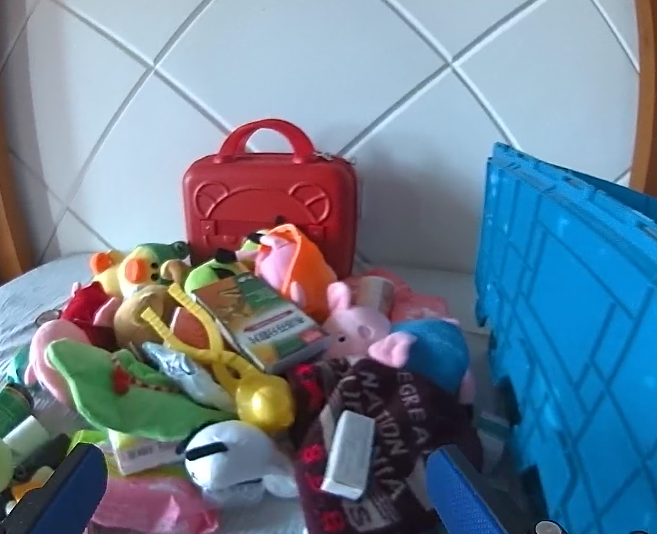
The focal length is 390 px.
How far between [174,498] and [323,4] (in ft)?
2.662

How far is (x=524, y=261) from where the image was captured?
0.348 meters

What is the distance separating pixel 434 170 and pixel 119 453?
724 millimetres

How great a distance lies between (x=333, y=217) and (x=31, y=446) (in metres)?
0.527

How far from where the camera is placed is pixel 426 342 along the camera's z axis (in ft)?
1.320

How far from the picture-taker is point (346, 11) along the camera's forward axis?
2.101 feet

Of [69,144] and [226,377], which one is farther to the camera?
[69,144]

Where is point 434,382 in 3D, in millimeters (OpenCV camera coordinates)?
(109, 112, 372)

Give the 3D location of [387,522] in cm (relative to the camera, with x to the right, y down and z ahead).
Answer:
(4.7, 17.0, 22.3)

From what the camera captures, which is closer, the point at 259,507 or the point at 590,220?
the point at 590,220

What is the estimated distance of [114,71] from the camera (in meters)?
0.694

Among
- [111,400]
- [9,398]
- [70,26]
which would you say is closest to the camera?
[111,400]

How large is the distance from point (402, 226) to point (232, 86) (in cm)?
44.9

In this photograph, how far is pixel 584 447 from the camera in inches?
7.59

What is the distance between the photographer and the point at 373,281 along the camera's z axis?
21.50 inches

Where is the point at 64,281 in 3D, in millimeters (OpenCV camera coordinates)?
(-584, 12, 728)

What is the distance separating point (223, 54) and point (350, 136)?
0.996 feet

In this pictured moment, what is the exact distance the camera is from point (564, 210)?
27.3cm

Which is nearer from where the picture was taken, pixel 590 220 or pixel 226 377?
pixel 590 220

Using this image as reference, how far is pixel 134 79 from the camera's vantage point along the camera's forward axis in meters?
0.704

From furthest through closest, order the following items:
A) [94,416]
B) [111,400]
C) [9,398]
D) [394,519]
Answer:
[9,398], [111,400], [94,416], [394,519]

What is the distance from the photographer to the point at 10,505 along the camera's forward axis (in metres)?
0.230

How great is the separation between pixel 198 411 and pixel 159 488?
0.080 meters
